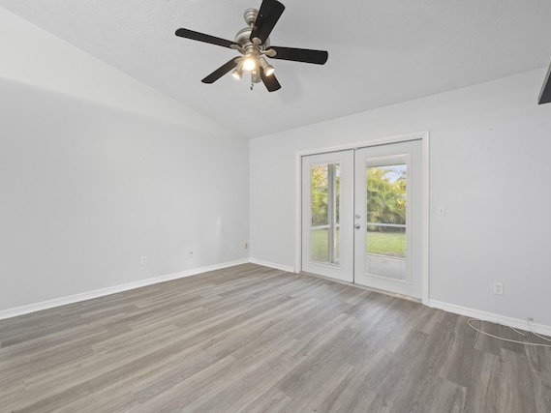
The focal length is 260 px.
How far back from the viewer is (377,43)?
2.59m

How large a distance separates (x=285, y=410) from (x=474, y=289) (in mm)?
2626

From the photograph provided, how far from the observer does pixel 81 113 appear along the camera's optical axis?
3.25m

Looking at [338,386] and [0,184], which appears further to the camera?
[0,184]

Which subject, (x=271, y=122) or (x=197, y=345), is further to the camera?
(x=271, y=122)

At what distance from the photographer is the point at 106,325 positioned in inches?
103

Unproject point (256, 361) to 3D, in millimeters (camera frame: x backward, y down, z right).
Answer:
(-2098, 1271, -164)

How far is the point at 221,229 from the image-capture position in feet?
16.2

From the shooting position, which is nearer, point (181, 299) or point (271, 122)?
point (181, 299)

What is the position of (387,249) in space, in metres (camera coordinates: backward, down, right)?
(-3.76, 0.61, 1.60)

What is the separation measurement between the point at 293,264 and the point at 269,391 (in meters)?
3.01

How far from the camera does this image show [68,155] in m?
3.13

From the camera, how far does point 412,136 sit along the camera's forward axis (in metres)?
3.45

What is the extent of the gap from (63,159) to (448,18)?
14.2ft

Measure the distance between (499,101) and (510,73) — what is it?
270mm

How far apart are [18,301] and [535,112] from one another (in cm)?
591

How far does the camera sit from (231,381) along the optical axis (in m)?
1.85

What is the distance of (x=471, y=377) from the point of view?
1982 millimetres

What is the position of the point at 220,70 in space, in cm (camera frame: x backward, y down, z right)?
(-234, -126, -52)

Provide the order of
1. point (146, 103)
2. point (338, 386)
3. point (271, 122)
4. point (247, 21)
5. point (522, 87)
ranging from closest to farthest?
point (338, 386), point (247, 21), point (522, 87), point (146, 103), point (271, 122)

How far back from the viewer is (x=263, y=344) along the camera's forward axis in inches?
92.0

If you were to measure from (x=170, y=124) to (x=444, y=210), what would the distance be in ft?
13.6

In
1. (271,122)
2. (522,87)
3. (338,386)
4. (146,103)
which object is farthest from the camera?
(271,122)
